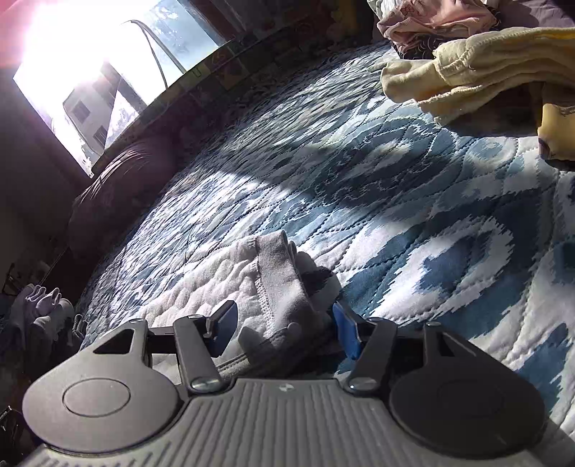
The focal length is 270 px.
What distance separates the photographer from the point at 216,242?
12.54 inches

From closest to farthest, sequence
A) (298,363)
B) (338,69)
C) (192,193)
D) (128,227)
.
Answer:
(298,363) → (192,193) → (338,69) → (128,227)

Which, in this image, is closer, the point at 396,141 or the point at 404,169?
the point at 404,169

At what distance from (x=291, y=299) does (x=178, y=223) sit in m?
0.43

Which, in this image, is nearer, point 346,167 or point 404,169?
point 404,169

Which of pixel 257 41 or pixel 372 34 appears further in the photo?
pixel 257 41

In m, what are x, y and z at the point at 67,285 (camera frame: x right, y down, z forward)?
(-1.302, 0.254, 1.202)

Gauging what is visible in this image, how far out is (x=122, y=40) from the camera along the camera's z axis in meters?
1.05

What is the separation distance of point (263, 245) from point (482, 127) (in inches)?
8.56

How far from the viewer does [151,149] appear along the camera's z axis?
1.20 meters

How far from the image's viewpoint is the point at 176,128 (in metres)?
1.42

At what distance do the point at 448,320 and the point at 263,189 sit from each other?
0.931ft

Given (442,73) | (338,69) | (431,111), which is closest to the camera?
(442,73)

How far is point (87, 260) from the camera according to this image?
3.620 feet

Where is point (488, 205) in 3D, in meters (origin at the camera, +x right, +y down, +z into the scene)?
(0.126, -0.023, 0.128)

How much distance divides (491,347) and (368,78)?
0.56 meters

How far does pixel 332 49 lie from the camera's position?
1.20m

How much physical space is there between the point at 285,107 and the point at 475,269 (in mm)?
750

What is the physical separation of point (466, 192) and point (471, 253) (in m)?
0.05

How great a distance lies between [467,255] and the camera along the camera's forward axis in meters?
0.12

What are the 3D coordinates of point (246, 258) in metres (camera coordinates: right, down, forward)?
(-0.026, 0.011, 0.182)

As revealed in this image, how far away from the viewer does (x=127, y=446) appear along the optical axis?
32 millimetres

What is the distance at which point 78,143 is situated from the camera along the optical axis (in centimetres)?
130.5
